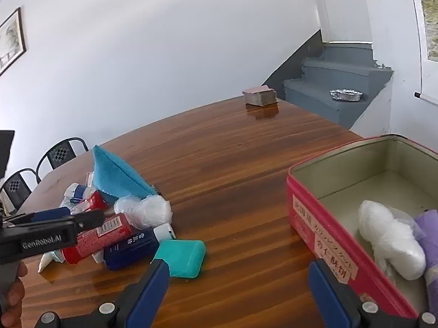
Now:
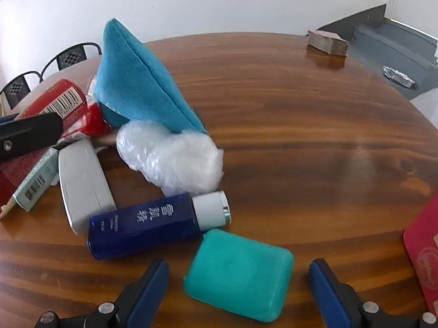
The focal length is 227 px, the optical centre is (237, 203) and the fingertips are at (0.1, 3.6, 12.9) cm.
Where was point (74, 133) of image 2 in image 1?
[86, 210]
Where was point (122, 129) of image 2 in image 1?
[116, 203]
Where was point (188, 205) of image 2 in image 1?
[151, 232]
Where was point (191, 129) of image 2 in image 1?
[150, 194]
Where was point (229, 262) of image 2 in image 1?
[169, 253]
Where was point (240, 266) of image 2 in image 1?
[174, 253]
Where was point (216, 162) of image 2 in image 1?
[166, 208]
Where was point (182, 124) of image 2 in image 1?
[144, 193]
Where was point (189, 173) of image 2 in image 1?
[153, 216]
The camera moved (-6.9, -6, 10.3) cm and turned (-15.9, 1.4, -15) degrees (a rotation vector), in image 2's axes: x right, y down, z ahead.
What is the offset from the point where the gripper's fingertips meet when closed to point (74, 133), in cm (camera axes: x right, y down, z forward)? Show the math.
Match in image 1: (86, 210)
Lens distortion: too large to triangulate
Depth: about 16.5 cm
Right of the camera: about -15.3 cm
Down from the camera: about -6.6 cm
From the fingertips = (right, down, depth) - fingertips = (-15.3, -6.6, 16.5) - (0.1, 3.6, 12.9) = (-15.4, -10.2, 3.6) cm
Is that point where the fingertips would close? no
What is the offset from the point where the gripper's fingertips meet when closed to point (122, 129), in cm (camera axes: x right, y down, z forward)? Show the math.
Match in image 1: (116, 203)
Lens distortion: too large to triangulate
Depth: about 14.0 cm
Right of the camera: about -8.2 cm
Down from the camera: about -5.2 cm
From the fingertips = (right, down, depth) - fingertips = (-8.2, -5.2, 14.0) - (0.1, 3.6, 12.9) = (-8.3, -8.8, 1.1) cm
Is that point where the fingertips would close? no
